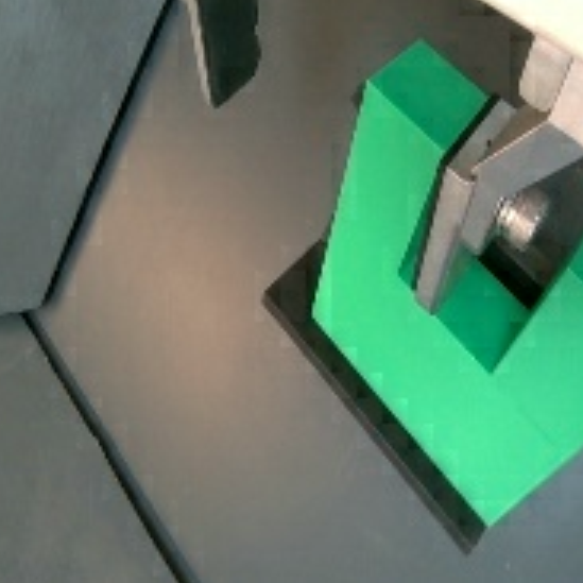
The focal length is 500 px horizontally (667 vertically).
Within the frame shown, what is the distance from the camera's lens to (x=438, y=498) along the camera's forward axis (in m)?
0.202

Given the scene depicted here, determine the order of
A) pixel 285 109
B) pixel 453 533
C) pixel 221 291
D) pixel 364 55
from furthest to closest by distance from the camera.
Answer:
pixel 221 291, pixel 285 109, pixel 364 55, pixel 453 533

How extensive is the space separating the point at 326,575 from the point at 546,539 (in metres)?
0.109

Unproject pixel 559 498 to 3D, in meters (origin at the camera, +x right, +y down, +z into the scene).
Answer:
(0.116, 0.067, 0.215)

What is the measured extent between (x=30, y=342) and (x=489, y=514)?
0.307m

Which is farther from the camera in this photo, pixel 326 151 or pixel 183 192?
pixel 183 192

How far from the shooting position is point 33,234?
32.8cm

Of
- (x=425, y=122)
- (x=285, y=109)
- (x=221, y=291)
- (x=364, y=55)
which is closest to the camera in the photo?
(x=425, y=122)

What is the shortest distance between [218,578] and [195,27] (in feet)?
0.785

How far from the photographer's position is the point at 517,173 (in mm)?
92

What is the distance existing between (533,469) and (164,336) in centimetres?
21.5

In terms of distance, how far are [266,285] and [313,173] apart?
53 mm

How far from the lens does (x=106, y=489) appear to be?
0.318 m

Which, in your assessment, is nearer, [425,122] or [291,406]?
[425,122]

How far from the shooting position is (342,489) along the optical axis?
259mm

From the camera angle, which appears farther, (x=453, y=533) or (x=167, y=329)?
(x=167, y=329)

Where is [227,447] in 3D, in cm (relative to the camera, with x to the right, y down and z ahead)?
(-3.7, 6.8, 29.0)

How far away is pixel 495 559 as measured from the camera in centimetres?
22.7

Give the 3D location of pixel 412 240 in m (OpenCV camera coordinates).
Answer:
(0.041, -0.013, 0.168)

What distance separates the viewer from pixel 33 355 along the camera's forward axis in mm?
348

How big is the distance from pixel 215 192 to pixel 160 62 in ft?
0.245

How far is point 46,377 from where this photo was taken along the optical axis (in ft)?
1.123

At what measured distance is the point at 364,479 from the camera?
254mm
